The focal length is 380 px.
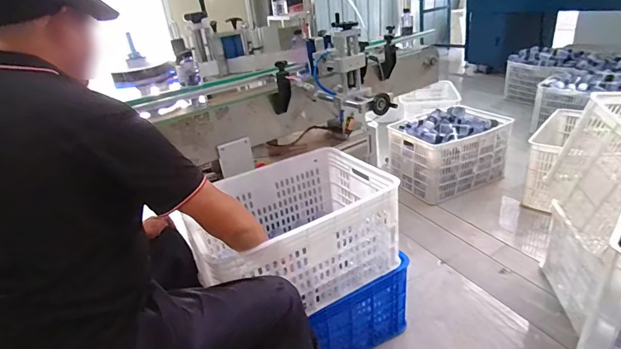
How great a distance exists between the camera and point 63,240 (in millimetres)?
683

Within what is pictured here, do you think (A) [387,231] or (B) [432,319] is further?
(B) [432,319]

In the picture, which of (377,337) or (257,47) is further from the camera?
(257,47)

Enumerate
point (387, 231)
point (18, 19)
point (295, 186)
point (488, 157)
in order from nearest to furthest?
point (18, 19), point (387, 231), point (295, 186), point (488, 157)

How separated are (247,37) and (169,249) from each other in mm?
896

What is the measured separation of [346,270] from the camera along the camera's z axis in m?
1.137

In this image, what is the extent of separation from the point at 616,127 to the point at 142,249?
4.231 ft

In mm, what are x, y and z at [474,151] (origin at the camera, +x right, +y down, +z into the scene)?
(914, -125, 2089)

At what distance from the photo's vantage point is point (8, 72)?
70.5cm

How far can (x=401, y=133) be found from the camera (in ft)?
7.032

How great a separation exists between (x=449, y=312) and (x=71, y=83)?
4.808ft

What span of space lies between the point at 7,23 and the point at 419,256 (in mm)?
1671

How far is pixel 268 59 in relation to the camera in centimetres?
157.1

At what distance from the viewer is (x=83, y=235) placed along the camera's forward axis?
0.699m

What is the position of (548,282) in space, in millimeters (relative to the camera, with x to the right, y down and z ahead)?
(939, 427, 1479)

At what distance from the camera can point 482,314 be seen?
147.1 cm

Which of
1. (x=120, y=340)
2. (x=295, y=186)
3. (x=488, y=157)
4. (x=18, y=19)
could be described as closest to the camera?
(x=120, y=340)

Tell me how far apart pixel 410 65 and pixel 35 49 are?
4.972 ft

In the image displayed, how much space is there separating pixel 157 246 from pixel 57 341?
545 millimetres

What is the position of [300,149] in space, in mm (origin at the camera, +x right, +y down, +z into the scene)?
(-47, -112, 1686)

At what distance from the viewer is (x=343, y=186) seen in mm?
1440

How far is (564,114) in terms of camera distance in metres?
2.159
